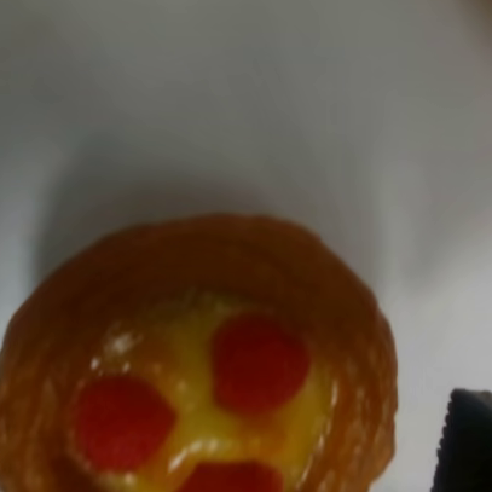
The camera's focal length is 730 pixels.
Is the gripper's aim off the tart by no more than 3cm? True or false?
True

